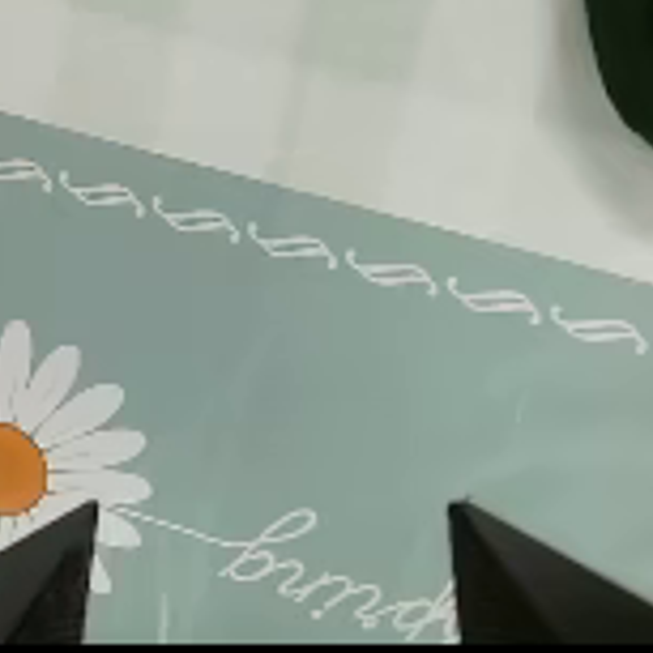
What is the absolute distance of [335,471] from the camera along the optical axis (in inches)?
14.11

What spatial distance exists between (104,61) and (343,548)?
0.196 meters

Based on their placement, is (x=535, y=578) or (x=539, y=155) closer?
(x=535, y=578)

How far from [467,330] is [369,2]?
11.4 centimetres

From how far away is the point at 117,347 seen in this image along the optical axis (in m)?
0.359

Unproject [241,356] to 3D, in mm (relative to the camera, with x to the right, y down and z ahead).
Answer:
(-31, 11, 353)

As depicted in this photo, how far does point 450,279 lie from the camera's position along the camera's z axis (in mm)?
336

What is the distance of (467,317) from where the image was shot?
13.30 inches

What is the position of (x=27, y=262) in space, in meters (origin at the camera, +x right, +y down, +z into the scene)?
(-0.110, -0.024, 0.356)

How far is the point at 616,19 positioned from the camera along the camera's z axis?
1.003ft

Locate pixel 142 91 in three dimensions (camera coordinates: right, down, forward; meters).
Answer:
(-0.063, -0.081, 0.335)

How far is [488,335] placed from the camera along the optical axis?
33.8 centimetres

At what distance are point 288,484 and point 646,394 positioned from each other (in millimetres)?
129

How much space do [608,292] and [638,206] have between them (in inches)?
1.15

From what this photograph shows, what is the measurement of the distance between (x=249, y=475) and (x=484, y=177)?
13.8cm

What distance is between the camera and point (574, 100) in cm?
31.6

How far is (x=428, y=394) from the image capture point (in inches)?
13.63

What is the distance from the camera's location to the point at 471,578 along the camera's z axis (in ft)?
0.599

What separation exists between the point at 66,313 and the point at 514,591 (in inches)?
9.42
